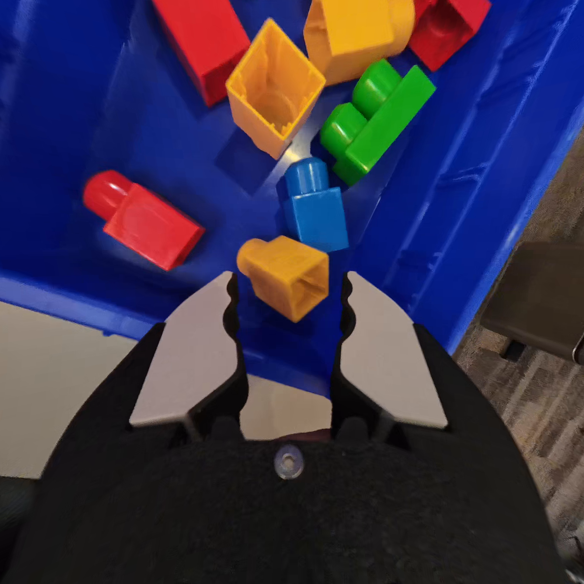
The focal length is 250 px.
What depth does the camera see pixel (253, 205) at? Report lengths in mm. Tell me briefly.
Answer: 171 mm or so.
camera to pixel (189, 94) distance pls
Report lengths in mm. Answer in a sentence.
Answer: The camera is 149 mm from pixel (189, 94).
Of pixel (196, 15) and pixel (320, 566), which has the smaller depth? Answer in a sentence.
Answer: That would be pixel (320, 566).
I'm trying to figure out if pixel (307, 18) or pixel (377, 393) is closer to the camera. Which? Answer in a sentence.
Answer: Pixel (377, 393) is nearer the lens.
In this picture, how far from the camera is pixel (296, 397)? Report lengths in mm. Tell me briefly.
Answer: Roughly 216 mm from the viewpoint.
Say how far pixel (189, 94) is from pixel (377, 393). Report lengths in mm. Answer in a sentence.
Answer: I get 190 mm.
